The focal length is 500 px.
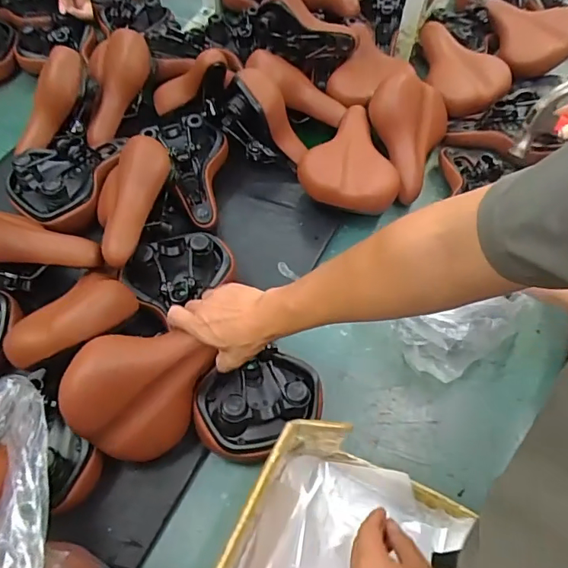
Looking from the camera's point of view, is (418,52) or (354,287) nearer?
(354,287)

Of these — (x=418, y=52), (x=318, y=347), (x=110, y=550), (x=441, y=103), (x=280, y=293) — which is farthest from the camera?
(x=418, y=52)

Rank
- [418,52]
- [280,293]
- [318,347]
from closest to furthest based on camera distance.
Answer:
[280,293], [318,347], [418,52]

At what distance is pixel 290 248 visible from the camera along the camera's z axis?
0.912 metres

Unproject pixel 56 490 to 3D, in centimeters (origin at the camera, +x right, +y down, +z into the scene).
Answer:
(-29.8, 27.1, 66.0)

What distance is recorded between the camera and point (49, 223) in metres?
0.911

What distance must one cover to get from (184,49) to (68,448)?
89.6cm

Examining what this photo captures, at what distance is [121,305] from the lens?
71.5 cm

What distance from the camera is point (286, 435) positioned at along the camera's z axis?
54.4 centimetres

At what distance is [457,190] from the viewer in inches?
38.99

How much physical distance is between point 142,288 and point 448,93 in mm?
739

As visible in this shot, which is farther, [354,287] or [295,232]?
[295,232]

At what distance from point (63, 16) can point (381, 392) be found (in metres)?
1.140

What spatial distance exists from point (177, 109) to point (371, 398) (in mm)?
696

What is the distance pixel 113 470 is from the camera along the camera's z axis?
69.5 cm

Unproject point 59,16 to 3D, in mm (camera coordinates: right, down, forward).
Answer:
(-535, -638, 1198)

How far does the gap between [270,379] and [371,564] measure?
31.1cm

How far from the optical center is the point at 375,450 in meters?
0.756

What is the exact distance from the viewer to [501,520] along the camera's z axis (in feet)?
1.126

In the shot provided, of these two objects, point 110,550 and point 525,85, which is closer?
point 110,550

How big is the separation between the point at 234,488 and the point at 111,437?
0.194 m

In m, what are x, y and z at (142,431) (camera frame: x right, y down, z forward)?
(-0.186, 0.193, 0.659)

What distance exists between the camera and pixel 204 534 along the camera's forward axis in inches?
27.46
